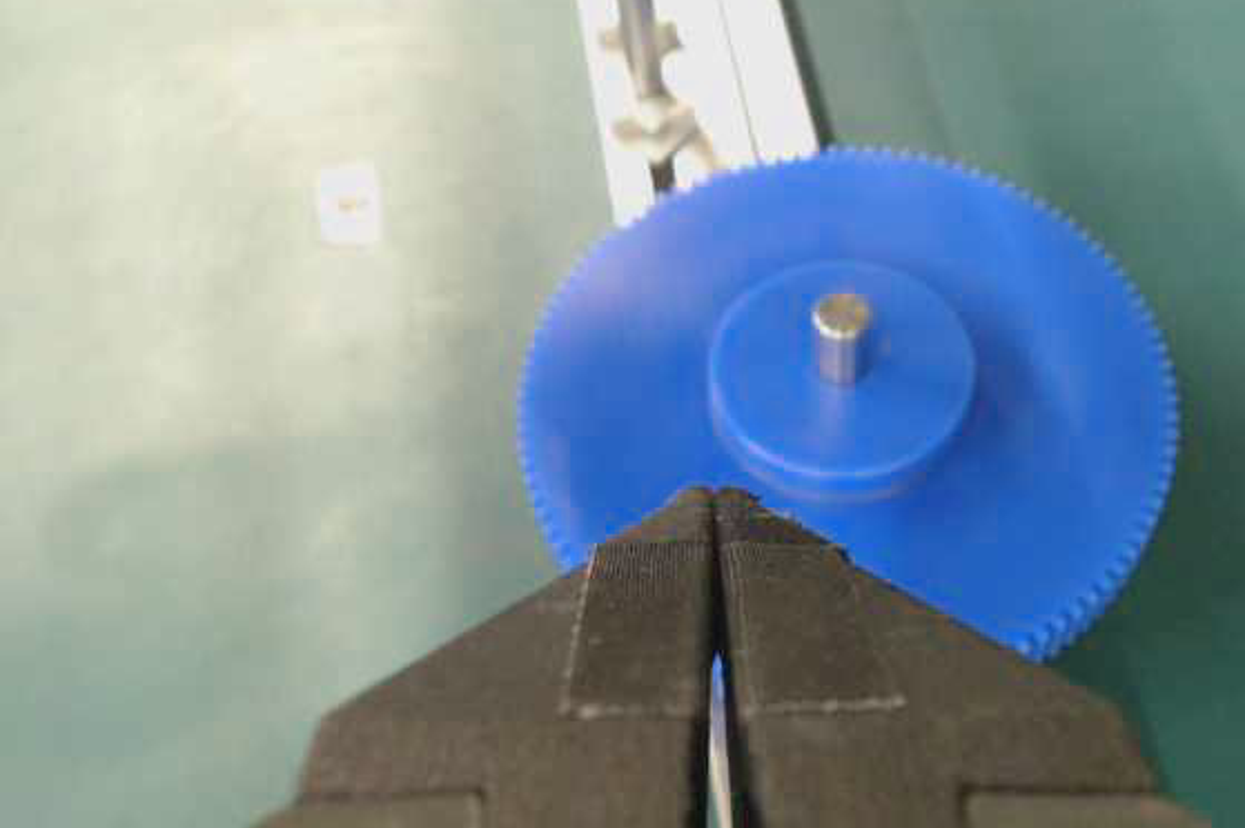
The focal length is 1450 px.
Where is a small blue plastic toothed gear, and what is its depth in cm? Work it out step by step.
Pixel: (992, 470)
Edges: (542, 322), (1174, 446)
Span in the image = sqrt((1174 - 542)^2 + (446 - 322)^2) = 644 px
Actual span: about 14.3 cm
Depth = focal length * actual span / span in the image = 1450 * 14.3 / 644 = 32.2 cm
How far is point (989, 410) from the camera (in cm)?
31.8
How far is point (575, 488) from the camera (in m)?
0.316
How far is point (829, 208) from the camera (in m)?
0.348
